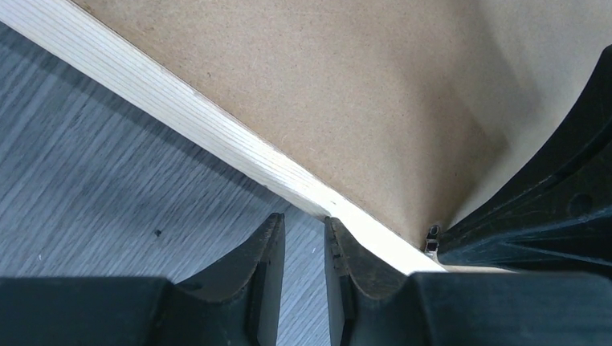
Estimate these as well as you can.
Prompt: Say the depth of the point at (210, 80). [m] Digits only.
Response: 0.124

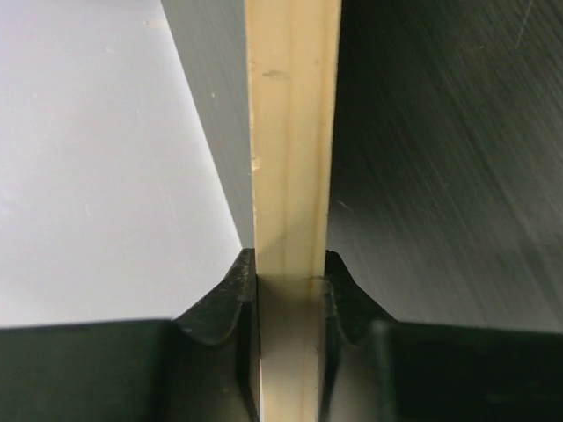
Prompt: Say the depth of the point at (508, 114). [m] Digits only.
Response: 0.188

